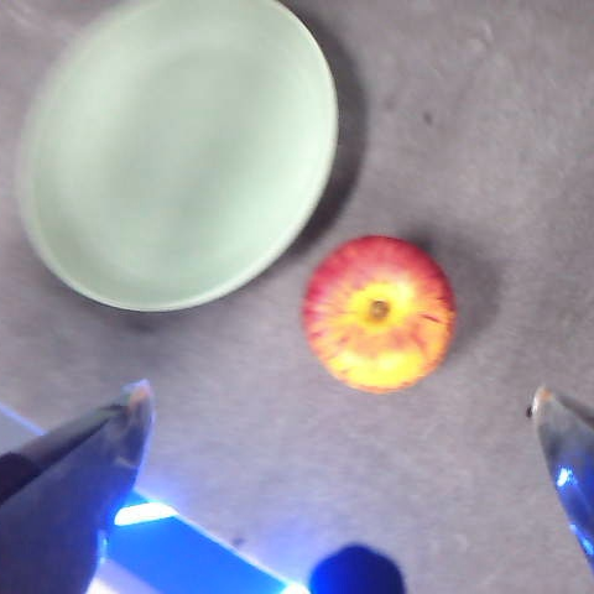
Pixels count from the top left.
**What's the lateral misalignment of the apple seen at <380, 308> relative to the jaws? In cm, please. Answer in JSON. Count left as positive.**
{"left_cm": -1.4}

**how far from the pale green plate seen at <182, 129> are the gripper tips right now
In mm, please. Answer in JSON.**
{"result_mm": 271}

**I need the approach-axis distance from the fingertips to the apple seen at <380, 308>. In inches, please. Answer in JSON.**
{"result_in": 4.0}

